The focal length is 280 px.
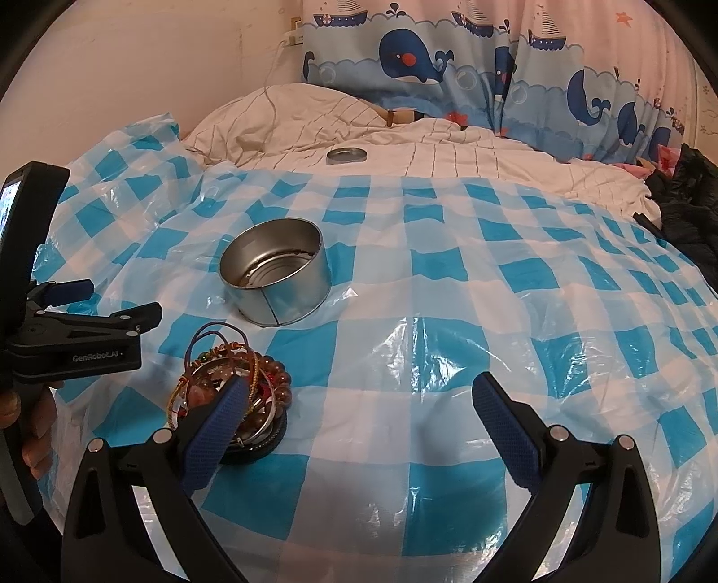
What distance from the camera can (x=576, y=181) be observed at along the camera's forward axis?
1.750ft

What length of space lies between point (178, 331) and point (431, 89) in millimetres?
1054

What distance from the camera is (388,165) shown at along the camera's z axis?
580mm

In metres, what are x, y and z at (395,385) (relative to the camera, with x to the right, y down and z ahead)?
(0.024, 0.057, 0.182)

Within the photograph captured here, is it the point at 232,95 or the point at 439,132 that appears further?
the point at 232,95

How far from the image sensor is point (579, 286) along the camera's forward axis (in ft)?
0.745

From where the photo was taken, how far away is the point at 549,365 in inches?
7.25

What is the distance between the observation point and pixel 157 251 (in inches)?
10.18

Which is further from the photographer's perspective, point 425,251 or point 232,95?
point 232,95

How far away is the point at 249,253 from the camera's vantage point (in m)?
0.272

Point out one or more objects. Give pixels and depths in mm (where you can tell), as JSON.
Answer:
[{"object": "blue checked plastic sheet", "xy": [448, 268], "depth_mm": 257}, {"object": "white cable", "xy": [269, 103]}]

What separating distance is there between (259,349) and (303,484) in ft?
0.391

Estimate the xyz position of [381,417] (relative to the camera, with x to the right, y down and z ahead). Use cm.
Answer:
(1.3, 7.4, 16.4)

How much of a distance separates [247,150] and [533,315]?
0.799 meters

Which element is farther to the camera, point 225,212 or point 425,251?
point 225,212

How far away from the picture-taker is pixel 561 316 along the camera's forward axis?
210 mm

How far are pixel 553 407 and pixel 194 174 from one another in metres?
0.680

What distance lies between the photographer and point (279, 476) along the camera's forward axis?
0.130 metres
